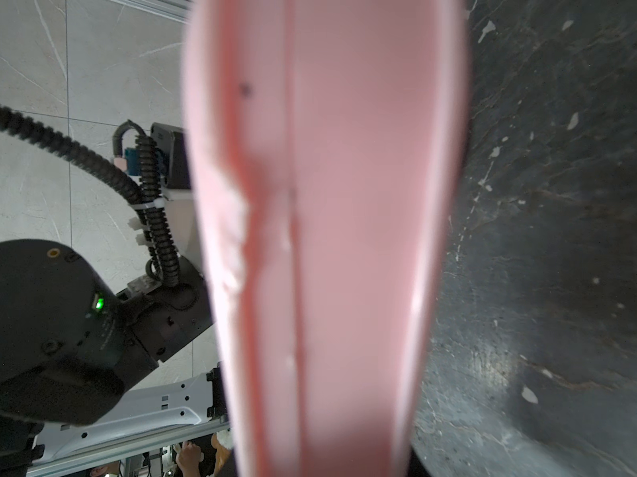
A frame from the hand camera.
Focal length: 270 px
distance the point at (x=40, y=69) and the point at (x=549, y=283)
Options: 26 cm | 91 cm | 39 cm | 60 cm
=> 91 cm
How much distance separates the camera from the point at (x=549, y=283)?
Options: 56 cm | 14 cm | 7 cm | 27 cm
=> 14 cm
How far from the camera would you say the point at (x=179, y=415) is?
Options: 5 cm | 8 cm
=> 8 cm
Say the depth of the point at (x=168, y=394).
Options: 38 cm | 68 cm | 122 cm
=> 38 cm
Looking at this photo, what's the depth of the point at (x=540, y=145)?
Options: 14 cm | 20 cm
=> 14 cm
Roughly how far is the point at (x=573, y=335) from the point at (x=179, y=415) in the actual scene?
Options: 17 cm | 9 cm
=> 17 cm
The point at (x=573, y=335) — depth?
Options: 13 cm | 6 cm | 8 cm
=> 13 cm
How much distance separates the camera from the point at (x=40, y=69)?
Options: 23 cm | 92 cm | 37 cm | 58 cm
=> 58 cm
